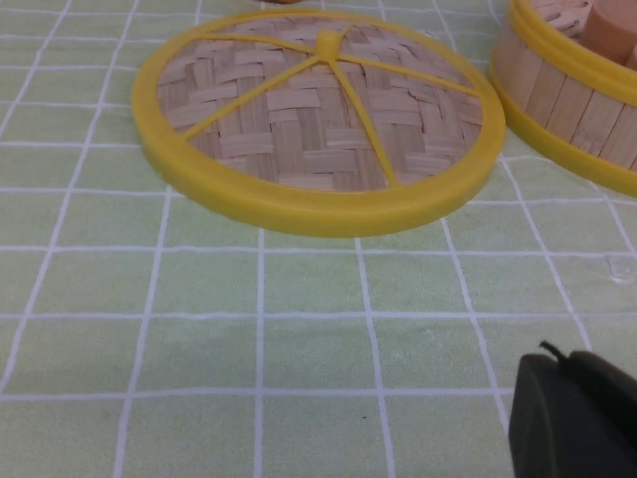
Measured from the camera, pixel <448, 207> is 31.4 cm away.
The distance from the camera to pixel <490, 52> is 45.2 cm.
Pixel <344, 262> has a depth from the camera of 28.7 cm.
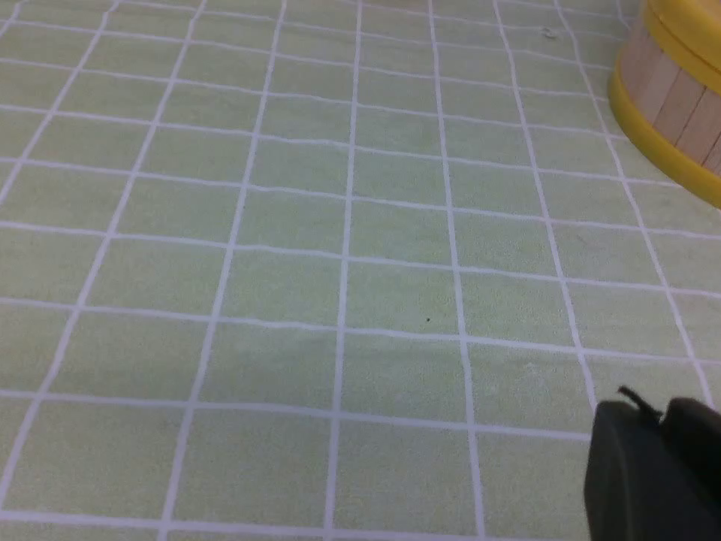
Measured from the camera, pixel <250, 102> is 35.7 cm away.
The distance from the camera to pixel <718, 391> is 26.3 cm.
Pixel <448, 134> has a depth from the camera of 36.1 cm.
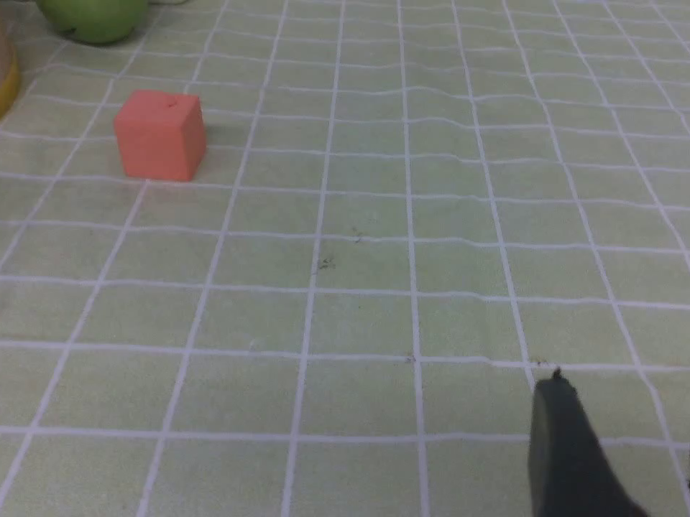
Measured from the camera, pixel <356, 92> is 45.6 cm away.
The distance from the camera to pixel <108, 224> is 34.0 cm.
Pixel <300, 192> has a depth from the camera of 36.4 cm.
